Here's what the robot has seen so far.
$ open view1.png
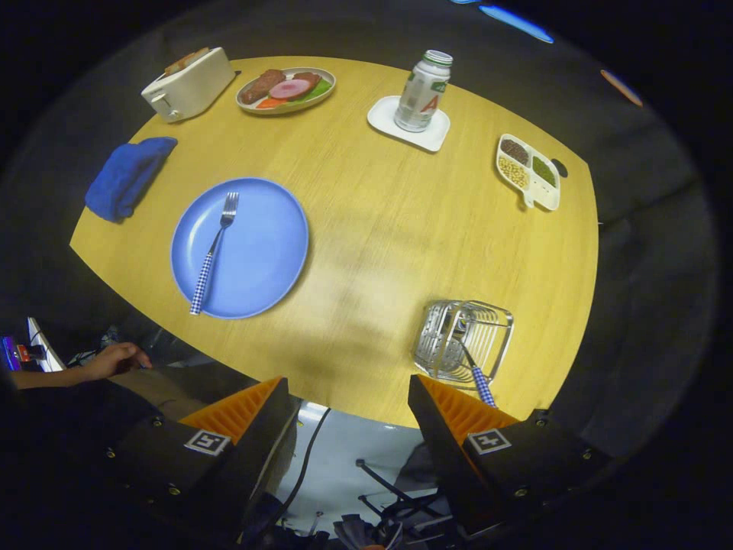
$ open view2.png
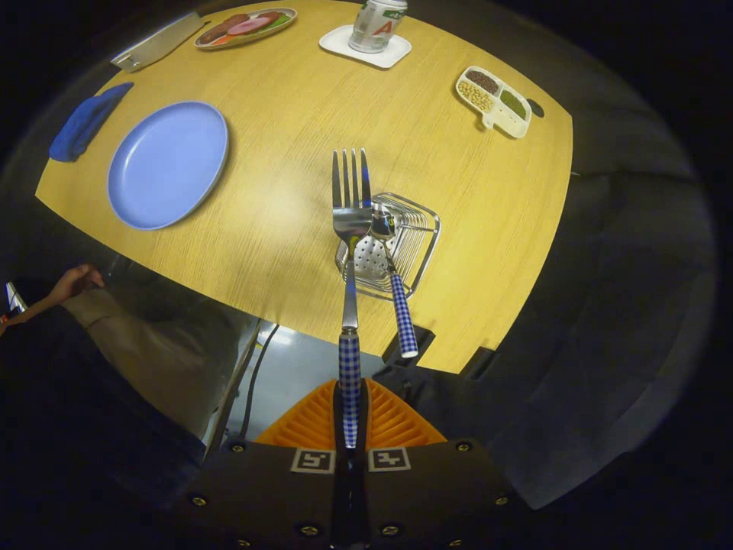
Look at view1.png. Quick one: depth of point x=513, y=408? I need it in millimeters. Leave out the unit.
314
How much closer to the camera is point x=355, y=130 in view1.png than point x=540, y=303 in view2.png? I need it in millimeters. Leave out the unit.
191
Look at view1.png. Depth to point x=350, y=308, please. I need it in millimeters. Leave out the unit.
325
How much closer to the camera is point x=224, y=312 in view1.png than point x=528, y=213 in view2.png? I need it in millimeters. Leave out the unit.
72
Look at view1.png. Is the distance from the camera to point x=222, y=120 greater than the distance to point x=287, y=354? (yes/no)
Yes.
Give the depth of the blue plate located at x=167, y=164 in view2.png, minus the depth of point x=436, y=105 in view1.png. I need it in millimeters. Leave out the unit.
-60
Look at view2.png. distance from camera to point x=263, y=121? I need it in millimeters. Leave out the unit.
260
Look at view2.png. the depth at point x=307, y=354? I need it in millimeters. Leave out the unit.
1273
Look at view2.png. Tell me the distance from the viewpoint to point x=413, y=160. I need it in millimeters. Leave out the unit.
311
